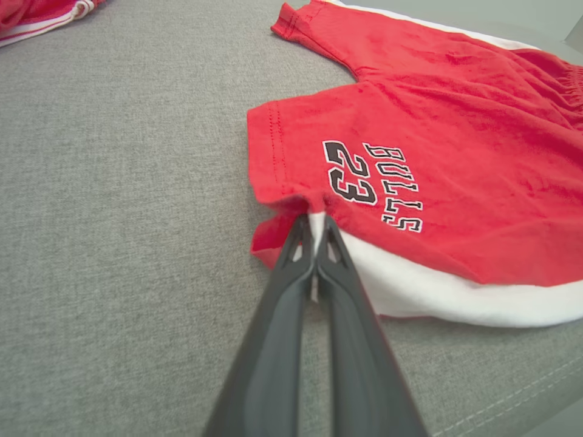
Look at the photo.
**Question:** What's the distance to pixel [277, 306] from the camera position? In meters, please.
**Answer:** 0.067 m

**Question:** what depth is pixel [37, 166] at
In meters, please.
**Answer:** 0.142 m

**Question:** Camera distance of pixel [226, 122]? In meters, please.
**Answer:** 0.177 m

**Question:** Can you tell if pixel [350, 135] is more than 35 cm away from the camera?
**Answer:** no

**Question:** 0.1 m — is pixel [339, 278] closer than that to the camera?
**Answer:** yes

